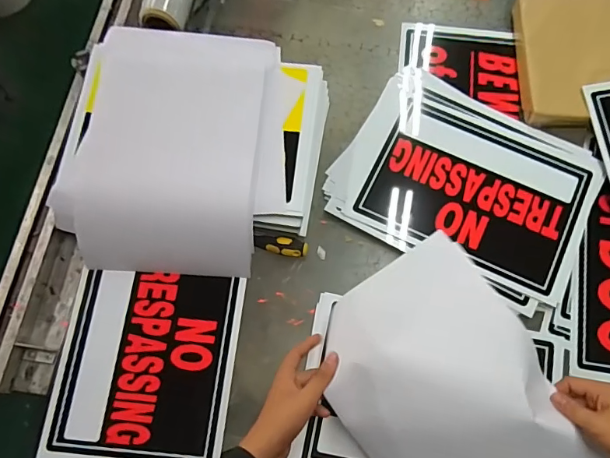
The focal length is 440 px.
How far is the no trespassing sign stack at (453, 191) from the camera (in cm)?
71.5
